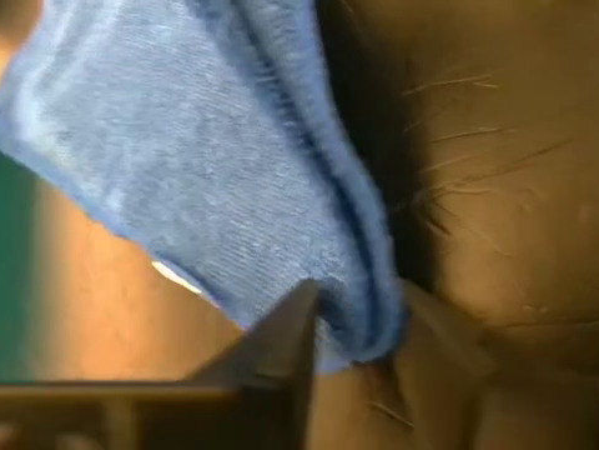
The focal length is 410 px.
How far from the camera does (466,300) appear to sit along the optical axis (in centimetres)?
9.7

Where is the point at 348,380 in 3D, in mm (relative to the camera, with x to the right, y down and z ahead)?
(14, 42, 109)

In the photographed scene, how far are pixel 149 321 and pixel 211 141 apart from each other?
7.2 centimetres

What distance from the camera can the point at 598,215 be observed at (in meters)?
0.087

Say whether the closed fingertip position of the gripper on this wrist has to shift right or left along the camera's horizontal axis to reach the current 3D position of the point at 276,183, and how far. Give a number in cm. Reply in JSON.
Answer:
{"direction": "left", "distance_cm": 2.2}

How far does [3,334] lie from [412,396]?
214 mm

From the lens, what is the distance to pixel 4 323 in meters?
0.210

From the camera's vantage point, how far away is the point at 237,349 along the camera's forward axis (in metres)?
0.068

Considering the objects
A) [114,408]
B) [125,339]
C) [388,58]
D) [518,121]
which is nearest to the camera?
[114,408]

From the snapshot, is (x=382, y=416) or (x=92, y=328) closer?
(x=382, y=416)

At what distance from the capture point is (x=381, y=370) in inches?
4.15

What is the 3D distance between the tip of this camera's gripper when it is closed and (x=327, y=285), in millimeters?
8

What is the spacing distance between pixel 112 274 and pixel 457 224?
0.459ft

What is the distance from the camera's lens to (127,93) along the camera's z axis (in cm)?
16.6

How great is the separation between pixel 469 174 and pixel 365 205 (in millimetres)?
28

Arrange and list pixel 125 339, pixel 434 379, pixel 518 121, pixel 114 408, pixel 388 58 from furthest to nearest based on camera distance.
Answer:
pixel 125 339
pixel 388 58
pixel 518 121
pixel 434 379
pixel 114 408

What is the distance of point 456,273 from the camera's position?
0.328 feet

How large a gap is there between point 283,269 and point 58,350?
0.125 m

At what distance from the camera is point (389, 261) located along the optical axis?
106 mm

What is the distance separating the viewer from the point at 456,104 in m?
0.109

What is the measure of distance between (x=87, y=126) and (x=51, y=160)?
0.092ft

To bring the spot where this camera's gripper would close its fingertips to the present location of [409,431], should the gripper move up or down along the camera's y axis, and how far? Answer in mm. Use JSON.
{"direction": "down", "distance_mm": 31}

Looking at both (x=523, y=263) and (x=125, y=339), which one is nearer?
(x=523, y=263)

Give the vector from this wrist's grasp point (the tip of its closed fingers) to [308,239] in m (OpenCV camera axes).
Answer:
(-0.012, -0.016, 0.007)

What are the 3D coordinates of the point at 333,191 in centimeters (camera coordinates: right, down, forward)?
(1.0, -0.9, 11.4)

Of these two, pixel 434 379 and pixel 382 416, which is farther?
pixel 382 416

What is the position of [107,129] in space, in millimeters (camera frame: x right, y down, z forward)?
(-79, -40, 171)
